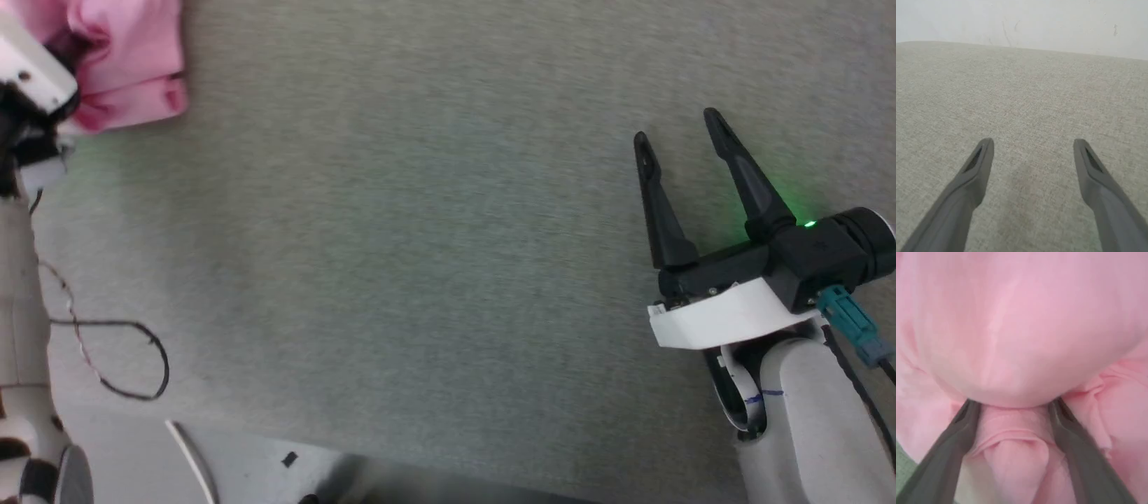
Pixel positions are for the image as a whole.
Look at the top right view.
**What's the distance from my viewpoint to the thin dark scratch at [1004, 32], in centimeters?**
51.8 cm

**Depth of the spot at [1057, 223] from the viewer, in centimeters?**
9.5 cm

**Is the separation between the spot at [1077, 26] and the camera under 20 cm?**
no

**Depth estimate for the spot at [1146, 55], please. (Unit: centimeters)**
37.7 cm

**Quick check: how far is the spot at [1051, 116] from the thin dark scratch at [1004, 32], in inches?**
17.0 in

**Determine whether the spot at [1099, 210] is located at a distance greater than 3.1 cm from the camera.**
yes

